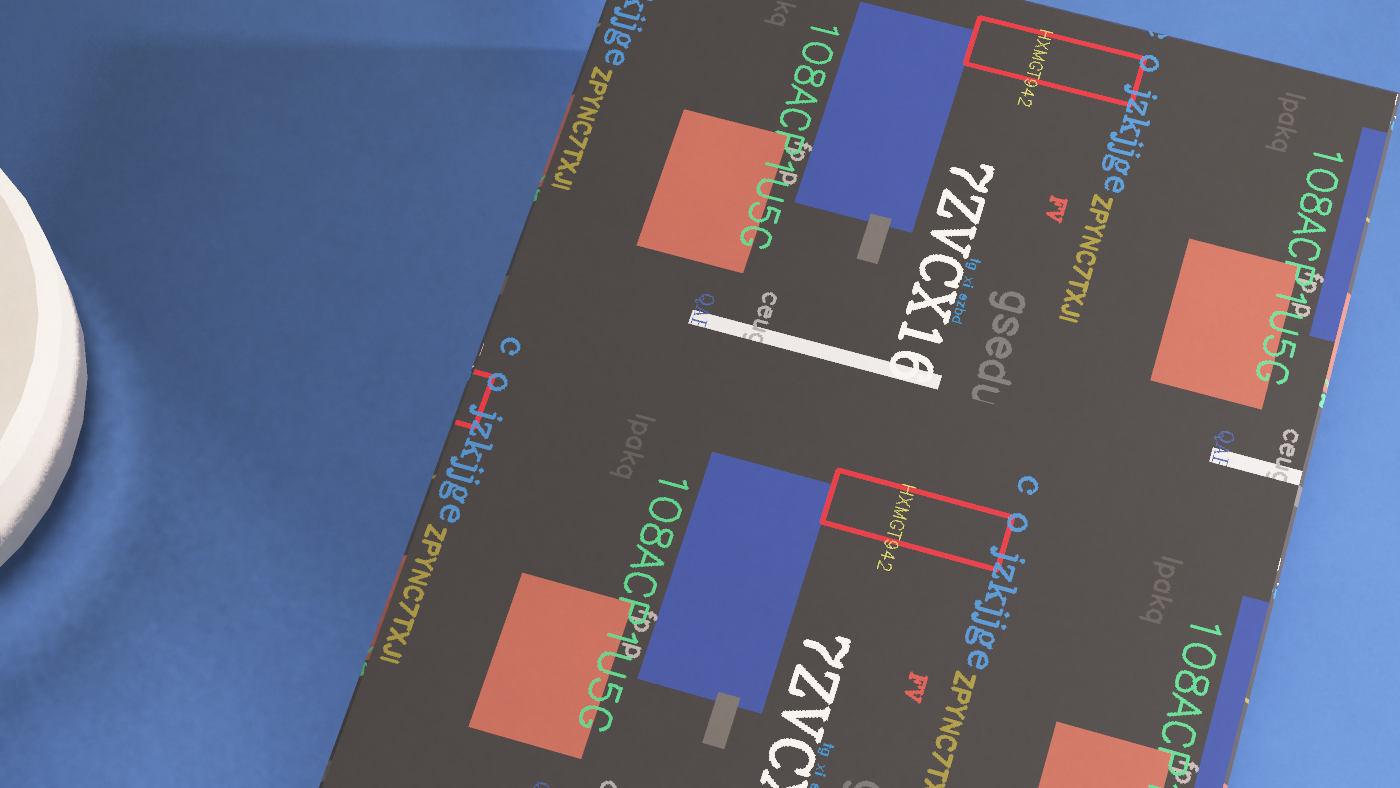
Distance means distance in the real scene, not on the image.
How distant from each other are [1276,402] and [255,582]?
0.213m

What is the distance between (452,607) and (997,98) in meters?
0.150

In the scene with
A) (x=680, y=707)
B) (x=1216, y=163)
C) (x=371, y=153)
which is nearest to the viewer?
(x=680, y=707)

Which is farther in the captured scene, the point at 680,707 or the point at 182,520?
the point at 182,520

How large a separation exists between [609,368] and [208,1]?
164mm

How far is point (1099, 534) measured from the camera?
2.051ft

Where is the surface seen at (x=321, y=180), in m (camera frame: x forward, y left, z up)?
(0.729, 0.083, 0.047)

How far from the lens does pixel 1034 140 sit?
25.97 inches

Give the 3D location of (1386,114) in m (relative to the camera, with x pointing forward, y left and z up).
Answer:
(0.660, -0.136, 0.055)

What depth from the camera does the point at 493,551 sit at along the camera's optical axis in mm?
627

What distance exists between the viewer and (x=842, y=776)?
0.607 metres

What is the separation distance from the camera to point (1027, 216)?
2.142 feet

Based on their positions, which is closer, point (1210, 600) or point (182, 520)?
point (1210, 600)

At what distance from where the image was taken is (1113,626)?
61.8 cm

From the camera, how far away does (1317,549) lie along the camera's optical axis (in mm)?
688

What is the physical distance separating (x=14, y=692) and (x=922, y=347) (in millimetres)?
200

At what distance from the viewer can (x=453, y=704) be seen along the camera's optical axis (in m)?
0.615

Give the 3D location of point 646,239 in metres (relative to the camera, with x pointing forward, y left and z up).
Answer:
(0.653, 0.010, 0.030)

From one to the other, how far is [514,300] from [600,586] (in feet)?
0.204

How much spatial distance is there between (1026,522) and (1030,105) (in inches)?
3.52

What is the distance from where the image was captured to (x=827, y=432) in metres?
0.635

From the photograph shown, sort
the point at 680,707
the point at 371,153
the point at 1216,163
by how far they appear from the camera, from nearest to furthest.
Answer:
the point at 680,707 < the point at 1216,163 < the point at 371,153
